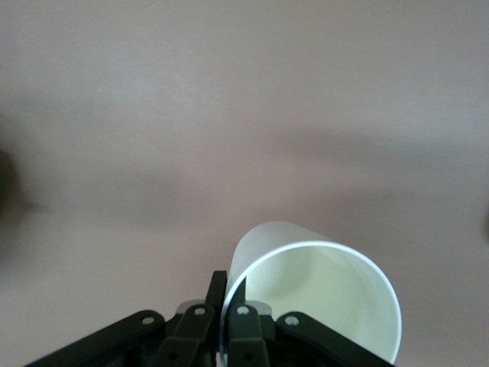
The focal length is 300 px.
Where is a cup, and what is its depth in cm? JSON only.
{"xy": [296, 271], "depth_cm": 23.0}
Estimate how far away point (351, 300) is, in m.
0.179
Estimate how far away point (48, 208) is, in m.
0.360
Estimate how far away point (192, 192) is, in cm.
35.1
